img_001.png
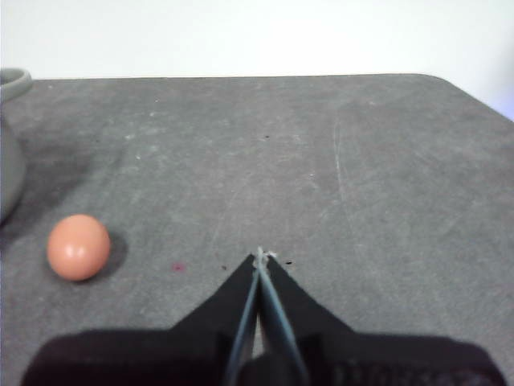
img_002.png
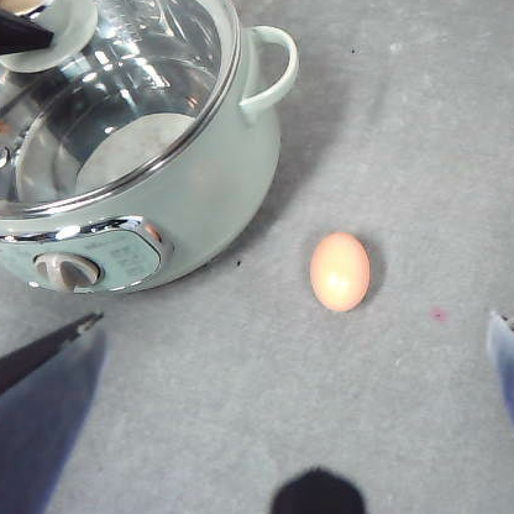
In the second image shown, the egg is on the right.
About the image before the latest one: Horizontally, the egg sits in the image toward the left.
